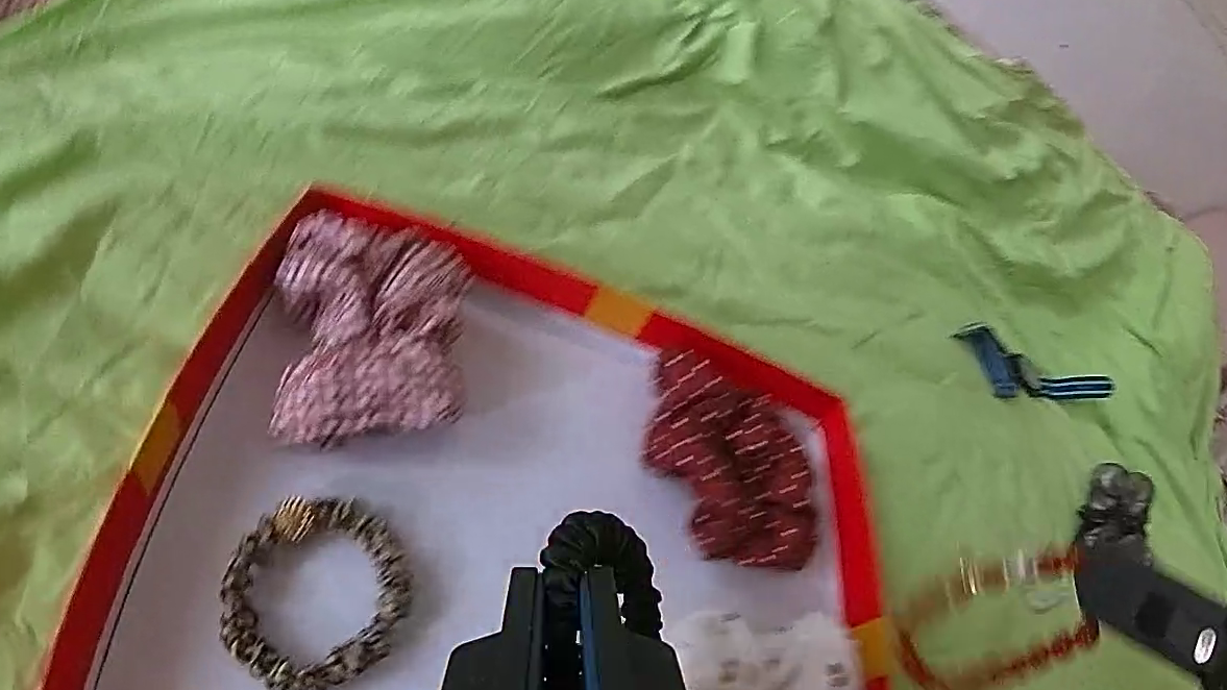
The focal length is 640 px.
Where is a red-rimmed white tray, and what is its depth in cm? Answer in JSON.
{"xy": [152, 454], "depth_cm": 16.1}
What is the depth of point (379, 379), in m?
0.19
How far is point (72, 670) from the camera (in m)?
0.12
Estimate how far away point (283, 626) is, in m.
0.17
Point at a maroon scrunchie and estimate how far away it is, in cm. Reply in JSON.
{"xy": [731, 486], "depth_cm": 21.9}
